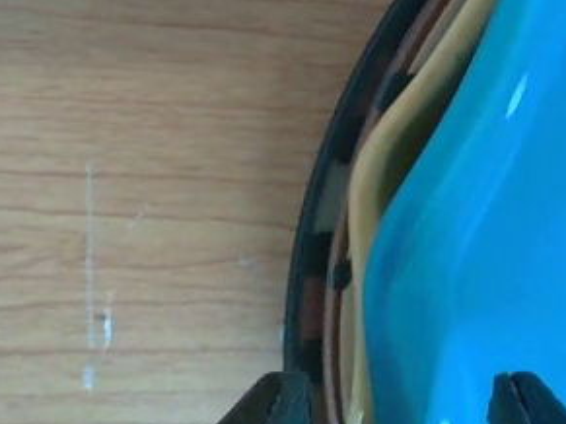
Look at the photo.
spatial distance the surface at (199, 22) to the surface at (277, 65) (mm):
17
camera-to-surface at (131, 343) distance (mm):
163
lens-to-surface at (166, 236) distance (mm):
158
the surface at (80, 168) z-depth (mm):
155
depth of the surface at (263, 222) (mm):
157
the surface at (246, 362) distance from lens (mm):
164
camera-to-surface at (199, 22) distance (mm):
148
